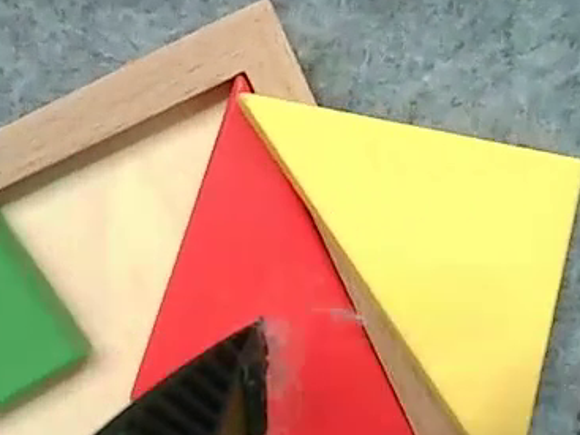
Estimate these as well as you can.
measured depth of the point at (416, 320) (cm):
13.4
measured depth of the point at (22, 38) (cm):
14.1
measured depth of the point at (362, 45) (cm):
14.1
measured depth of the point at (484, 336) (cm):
13.3
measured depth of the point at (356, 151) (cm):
13.1
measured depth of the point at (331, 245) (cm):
13.9
